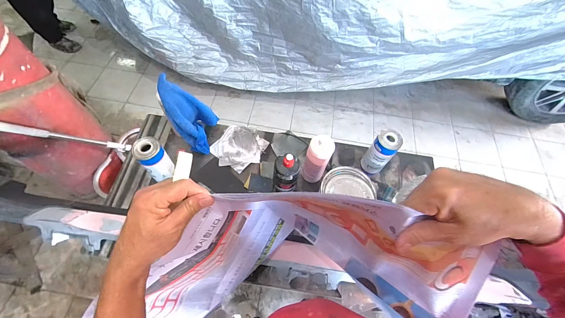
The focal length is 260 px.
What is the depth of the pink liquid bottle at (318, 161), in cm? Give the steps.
Edge pixels: (327, 135), (305, 180)
Physical span ≈ 17.9 cm
Span in the image = √((327 − 305)² + (180 − 135)²) = 50 px
Depth = focal length × physical span / span in the image = 260 × 17.9 / 50 = 93.1 cm
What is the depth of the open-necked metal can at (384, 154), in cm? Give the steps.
Edge pixels: (395, 130), (365, 173)
Physical span ≈ 18.8 cm
Span in the image = √((395 − 365)² + (173 − 130)²) = 52 px
Depth = focal length × physical span / span in the image = 260 × 18.8 / 52 = 94.0 cm
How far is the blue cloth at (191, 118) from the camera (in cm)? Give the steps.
Edge pixels: (156, 86), (209, 148)
Physical span ≈ 29.7 cm
Span in the image = √((209 − 156)² + (148 − 86)²) = 82 px
Depth = focal length × physical span / span in the image = 260 × 29.7 / 82 = 94.2 cm
